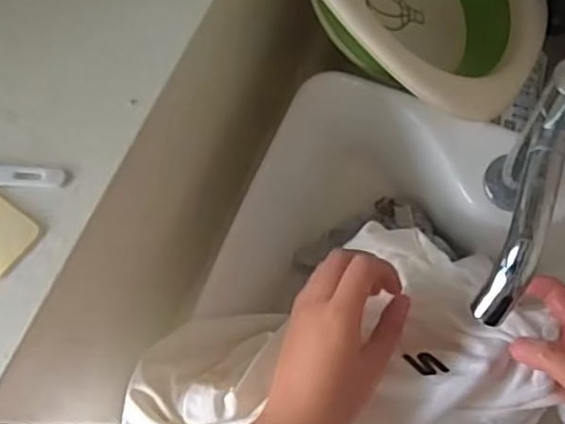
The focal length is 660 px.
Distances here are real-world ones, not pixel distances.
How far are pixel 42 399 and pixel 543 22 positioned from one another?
1.680ft

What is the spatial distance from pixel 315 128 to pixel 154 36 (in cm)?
14.8

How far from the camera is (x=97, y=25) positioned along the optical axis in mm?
481

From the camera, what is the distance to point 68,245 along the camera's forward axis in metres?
0.422

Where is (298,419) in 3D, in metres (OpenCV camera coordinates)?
(0.012, 0.118, 0.387)

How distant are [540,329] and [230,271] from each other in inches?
9.28

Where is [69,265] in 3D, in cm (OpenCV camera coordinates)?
(-12.5, 3.1, 42.7)

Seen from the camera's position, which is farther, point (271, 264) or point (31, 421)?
point (271, 264)

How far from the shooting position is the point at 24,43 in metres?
0.477

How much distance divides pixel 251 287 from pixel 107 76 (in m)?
0.197

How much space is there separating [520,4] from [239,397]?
1.384 feet

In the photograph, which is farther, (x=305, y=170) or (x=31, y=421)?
(x=305, y=170)

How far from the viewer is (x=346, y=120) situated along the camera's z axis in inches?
22.01

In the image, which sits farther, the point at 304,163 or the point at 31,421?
the point at 304,163

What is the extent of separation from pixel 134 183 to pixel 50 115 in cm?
6.9

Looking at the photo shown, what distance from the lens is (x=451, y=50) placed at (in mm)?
623

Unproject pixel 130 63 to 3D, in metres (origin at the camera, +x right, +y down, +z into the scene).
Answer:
(-0.100, -0.102, 0.463)

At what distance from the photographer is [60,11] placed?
487 millimetres

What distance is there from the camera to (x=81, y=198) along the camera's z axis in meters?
0.429

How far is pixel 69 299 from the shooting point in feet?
1.473

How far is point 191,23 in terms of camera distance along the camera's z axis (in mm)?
469
